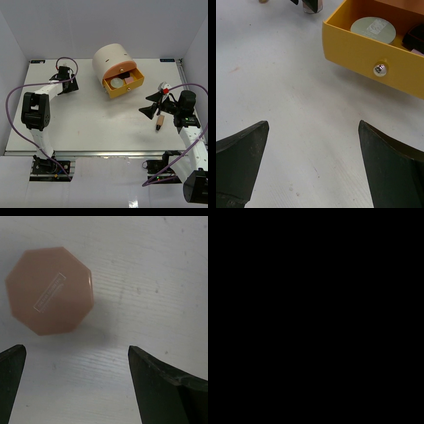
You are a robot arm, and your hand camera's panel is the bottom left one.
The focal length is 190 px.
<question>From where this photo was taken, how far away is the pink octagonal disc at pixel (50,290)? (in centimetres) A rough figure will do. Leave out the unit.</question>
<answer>14</answer>
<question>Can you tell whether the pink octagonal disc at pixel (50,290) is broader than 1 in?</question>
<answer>Yes</answer>
